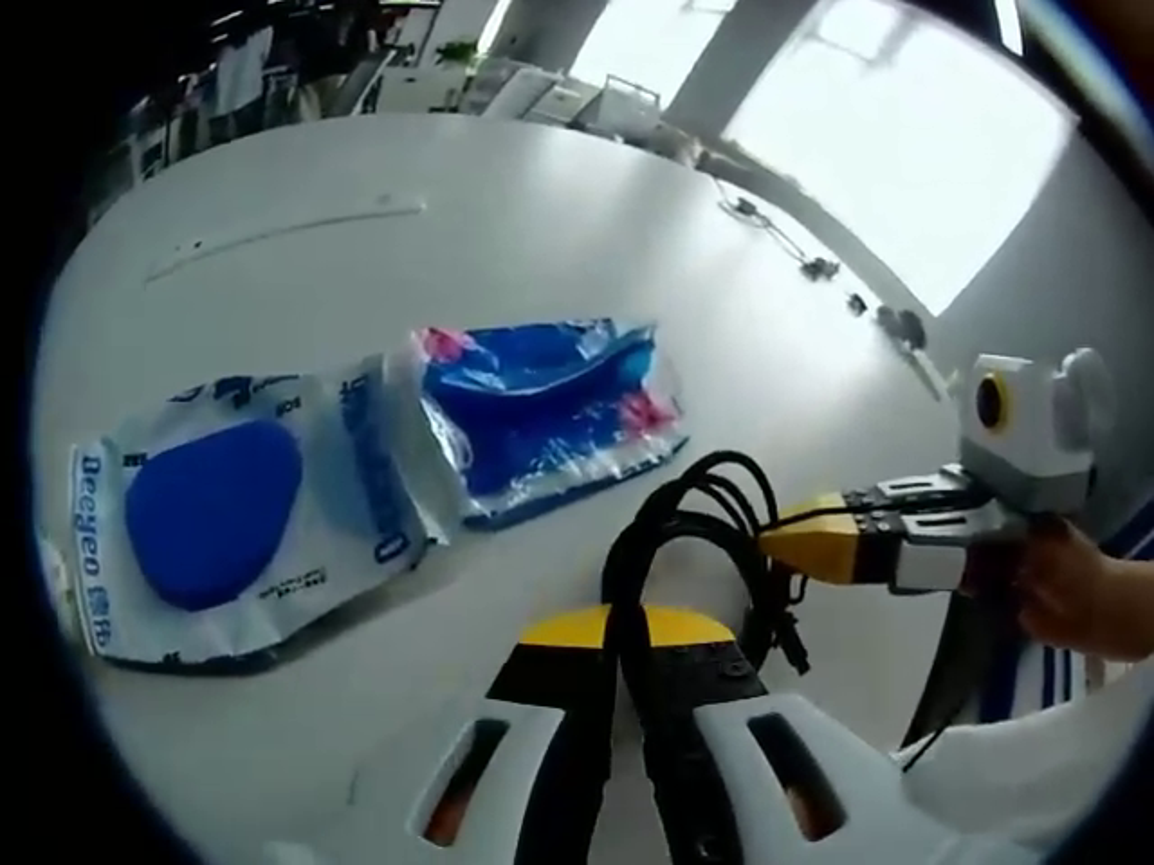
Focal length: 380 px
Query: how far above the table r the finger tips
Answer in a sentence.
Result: The drop is 1.2 inches.
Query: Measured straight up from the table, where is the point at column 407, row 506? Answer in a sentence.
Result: It's 1.0 inches up.
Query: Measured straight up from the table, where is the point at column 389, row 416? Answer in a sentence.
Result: Its height is 1.0 inches.
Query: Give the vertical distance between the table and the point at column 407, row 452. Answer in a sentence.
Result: Its height is 1.0 inches.
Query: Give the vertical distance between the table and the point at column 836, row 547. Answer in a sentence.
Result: Its height is 2.5 inches.
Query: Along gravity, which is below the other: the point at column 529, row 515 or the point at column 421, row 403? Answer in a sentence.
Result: The point at column 529, row 515 is lower.
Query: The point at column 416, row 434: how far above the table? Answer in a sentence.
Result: It's 1.1 inches up.
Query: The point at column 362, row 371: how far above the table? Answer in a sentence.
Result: It's 0.6 inches up.
